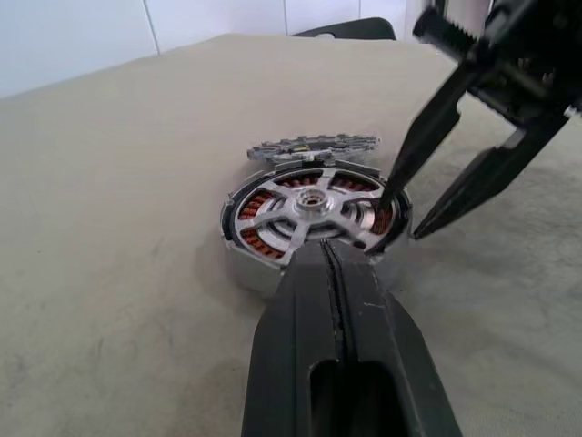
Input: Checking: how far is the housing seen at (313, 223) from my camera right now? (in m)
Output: 0.169 m.
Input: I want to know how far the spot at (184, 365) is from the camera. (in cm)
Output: 14.2 cm.
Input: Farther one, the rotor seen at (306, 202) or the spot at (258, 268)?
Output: The rotor seen at (306, 202).
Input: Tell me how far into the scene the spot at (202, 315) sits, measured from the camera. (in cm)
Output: 16.3 cm.
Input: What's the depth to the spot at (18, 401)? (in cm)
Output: 13.5 cm.
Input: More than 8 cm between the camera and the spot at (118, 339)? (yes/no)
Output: Yes.
